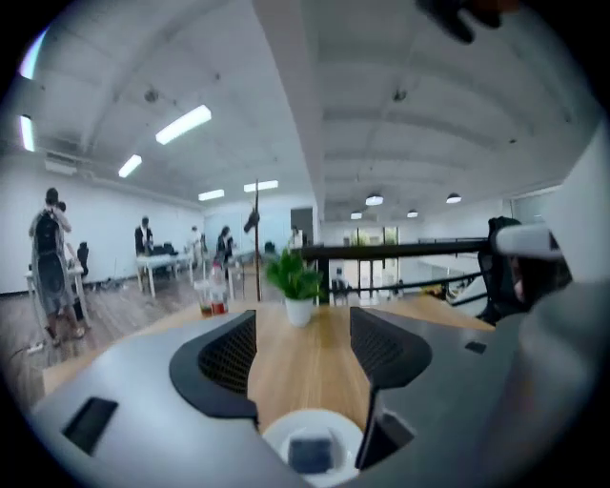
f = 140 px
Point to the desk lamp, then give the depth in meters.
No desk lamp visible.
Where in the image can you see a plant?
[297, 283]
